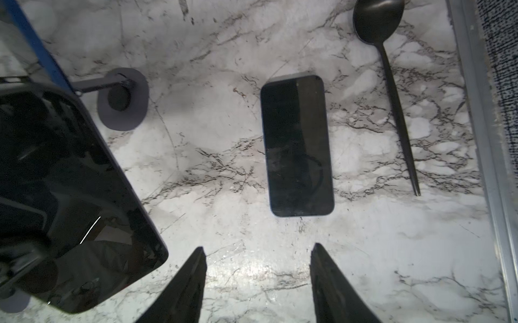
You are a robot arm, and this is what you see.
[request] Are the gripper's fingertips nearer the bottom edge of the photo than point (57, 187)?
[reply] Yes.
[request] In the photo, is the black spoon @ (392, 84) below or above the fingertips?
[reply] In the photo, the black spoon @ (392, 84) is above the fingertips.
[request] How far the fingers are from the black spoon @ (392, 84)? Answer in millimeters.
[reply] Close to 213 millimetres.
